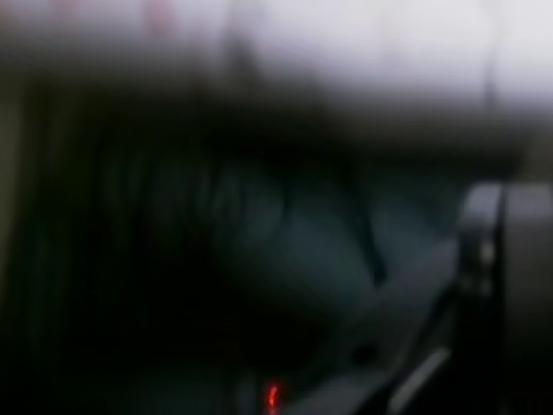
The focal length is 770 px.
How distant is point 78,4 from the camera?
0.794ft

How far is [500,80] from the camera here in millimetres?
202

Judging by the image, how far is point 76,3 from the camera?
242mm

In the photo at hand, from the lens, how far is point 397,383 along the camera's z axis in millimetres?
82

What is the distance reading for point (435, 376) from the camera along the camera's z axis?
0.280ft

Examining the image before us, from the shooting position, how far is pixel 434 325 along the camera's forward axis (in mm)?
90

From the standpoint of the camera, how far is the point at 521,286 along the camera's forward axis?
94 millimetres
